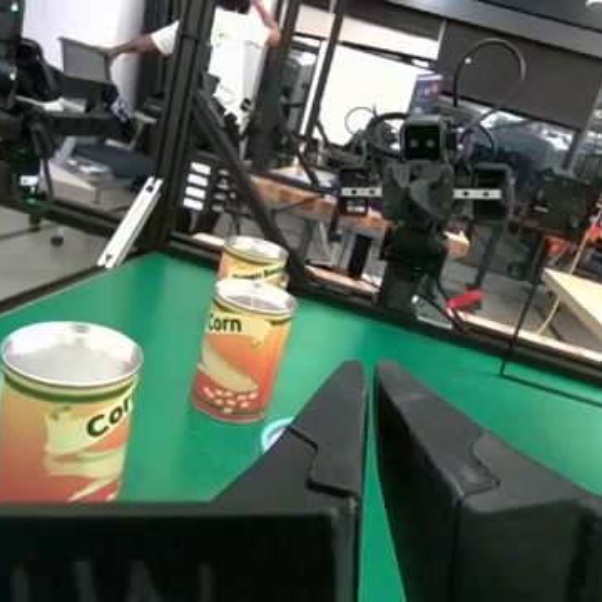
How far must you still advance to be level with the orange can at <255, 258>?
The orange can at <255, 258> is 411 millimetres ahead.
is the orange can at <255, 258> more right than the gripper fingers
(Y/N)
N
